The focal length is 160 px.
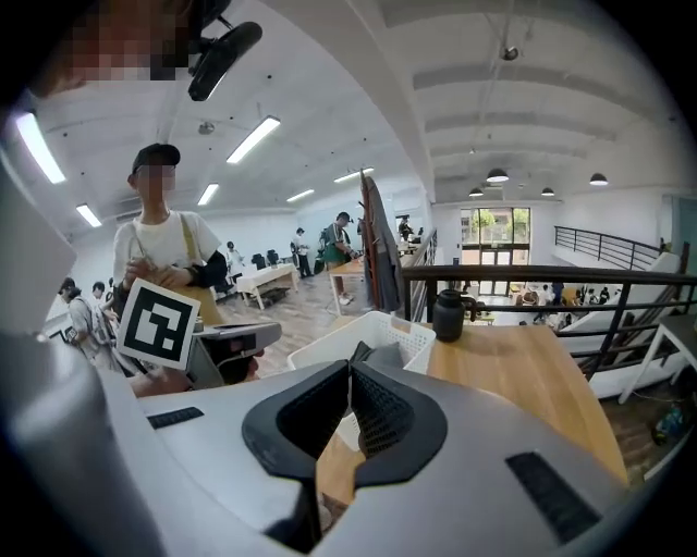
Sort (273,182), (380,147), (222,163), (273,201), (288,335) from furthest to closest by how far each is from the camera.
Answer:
(273,201) > (273,182) > (380,147) > (222,163) > (288,335)

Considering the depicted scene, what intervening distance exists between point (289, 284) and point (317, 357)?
13.176 feet

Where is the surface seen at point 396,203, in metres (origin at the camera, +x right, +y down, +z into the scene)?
(1.625, -2.662, 5.325)

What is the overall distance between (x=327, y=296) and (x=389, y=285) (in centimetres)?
232.9

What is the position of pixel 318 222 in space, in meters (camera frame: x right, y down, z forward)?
(-1.098, -1.998, 5.456)

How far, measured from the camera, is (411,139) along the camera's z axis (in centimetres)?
136.4

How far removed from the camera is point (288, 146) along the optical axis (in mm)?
3082

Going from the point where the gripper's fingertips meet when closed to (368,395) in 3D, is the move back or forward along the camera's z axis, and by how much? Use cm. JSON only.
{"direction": "back", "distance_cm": 2.1}

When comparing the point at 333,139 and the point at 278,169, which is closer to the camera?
the point at 333,139

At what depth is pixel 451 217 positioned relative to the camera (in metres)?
5.557

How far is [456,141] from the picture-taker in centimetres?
301.5

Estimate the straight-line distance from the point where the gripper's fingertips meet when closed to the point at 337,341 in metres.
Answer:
0.420

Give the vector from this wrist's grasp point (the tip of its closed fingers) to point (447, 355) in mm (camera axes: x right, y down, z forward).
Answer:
(387, 242, 453)

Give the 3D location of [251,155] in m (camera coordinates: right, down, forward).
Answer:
(-2.329, -2.943, 2.961)

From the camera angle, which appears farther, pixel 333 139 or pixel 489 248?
pixel 489 248

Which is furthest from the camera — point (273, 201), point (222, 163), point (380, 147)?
point (273, 201)

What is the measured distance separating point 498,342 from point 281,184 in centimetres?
661.6

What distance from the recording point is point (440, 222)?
18.951ft

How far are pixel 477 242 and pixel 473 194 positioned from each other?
1.866 m

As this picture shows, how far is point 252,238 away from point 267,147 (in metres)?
2.978

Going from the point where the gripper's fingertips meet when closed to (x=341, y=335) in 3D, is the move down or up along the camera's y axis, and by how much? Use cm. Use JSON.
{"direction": "down", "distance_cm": 12.4}

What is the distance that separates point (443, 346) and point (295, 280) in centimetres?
393.3

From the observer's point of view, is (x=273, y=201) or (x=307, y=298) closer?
(x=307, y=298)

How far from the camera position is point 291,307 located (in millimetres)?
3186

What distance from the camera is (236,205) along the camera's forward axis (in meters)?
4.394

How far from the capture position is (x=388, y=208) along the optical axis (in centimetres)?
524.3

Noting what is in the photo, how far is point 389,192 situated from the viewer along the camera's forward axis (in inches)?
200.28
